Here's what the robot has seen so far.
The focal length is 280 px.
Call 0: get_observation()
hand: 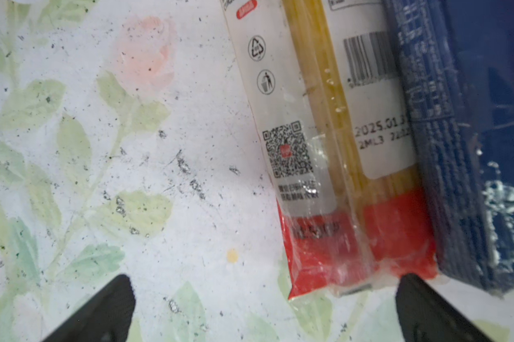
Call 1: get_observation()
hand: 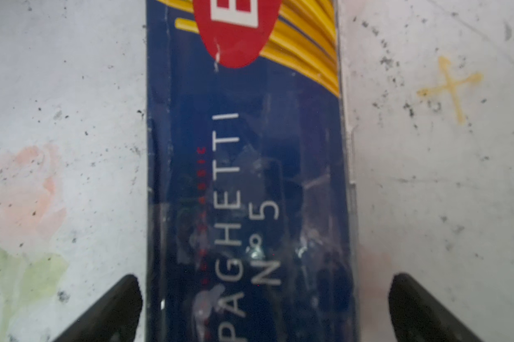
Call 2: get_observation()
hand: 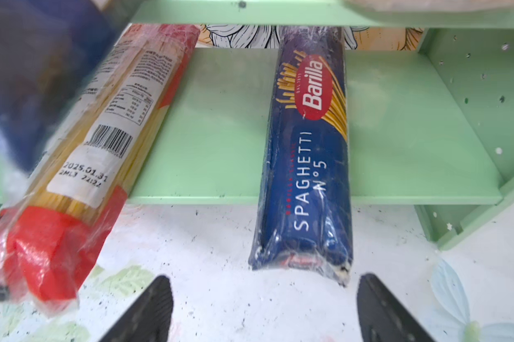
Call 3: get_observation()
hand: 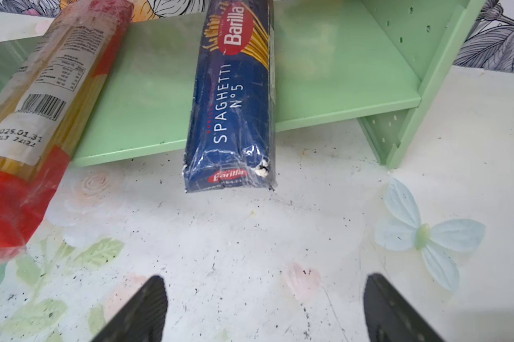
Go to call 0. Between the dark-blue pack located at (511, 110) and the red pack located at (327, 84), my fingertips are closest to the red pack.
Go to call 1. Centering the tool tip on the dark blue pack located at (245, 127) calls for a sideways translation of 0.5 cm to the left.
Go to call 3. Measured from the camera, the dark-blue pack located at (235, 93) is 19.6 cm away.
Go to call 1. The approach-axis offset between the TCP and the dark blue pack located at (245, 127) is 1.3 cm.
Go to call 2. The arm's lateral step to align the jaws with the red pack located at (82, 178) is 12.0 cm to the left.
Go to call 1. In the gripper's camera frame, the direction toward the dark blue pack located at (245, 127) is up.
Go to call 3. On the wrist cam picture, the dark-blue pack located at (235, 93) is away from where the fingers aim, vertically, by 2.2 cm up.
